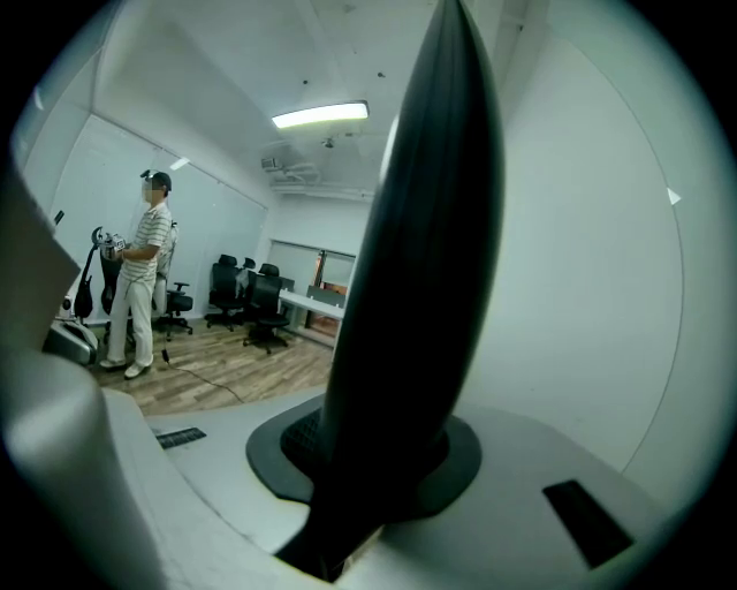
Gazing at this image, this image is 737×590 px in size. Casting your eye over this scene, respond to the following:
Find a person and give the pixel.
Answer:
[144,277]

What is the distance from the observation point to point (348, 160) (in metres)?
2.67

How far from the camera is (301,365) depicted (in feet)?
6.90

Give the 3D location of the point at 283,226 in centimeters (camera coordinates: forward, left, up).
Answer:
(331.0, 179.6, 143.7)

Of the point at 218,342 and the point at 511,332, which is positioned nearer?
the point at 511,332

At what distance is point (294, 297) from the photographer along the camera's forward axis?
275.4cm

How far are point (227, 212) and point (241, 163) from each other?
913 millimetres

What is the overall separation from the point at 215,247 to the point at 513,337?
12.280 ft

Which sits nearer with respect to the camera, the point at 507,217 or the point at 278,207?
the point at 507,217

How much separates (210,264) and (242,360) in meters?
1.75

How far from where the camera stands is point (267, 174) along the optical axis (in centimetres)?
276.9

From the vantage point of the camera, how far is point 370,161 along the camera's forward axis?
2.61 meters

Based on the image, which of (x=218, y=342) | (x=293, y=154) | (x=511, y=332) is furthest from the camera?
(x=293, y=154)

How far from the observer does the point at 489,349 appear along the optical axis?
0.86 m

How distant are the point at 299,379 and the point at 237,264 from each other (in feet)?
8.14

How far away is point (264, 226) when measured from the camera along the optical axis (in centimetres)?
314.3

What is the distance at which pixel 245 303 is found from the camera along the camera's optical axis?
2.59 m

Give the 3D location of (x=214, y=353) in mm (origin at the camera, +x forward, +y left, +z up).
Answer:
(1605, 1842, -705)
